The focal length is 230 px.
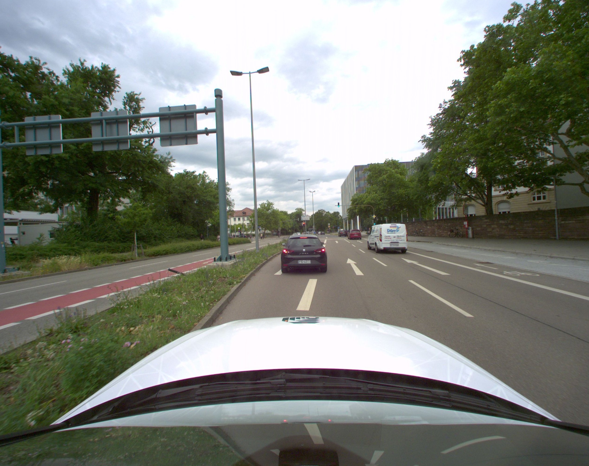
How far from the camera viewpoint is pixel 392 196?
43.4 metres

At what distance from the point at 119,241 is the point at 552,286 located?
30289mm

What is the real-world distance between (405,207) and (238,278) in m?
47.1

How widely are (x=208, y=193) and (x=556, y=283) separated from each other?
42.4 m

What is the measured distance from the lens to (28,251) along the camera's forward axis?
16366 mm

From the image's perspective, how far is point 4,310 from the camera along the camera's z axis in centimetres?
562

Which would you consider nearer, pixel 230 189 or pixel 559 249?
pixel 559 249

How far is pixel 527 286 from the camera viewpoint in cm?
588

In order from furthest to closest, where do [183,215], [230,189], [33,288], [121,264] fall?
1. [230,189]
2. [183,215]
3. [121,264]
4. [33,288]

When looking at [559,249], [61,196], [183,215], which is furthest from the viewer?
[183,215]

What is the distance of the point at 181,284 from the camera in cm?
640

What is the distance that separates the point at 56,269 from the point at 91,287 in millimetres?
7186

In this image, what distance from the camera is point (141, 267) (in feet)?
43.2

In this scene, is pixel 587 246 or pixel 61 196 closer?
pixel 587 246

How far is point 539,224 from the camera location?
17192 millimetres

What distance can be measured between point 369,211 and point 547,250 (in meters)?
35.3

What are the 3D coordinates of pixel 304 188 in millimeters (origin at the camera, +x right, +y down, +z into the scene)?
(2134, -9208, 47486)

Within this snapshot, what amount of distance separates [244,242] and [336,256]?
1057 inches

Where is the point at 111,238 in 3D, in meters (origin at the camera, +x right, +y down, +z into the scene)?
(-17.63, 0.49, 22.04)

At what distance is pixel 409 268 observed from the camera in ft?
29.4

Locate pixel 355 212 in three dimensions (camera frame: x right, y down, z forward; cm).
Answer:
(1280, -426, 4717)

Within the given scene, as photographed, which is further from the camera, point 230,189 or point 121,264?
point 230,189

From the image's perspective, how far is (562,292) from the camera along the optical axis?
17.4 ft
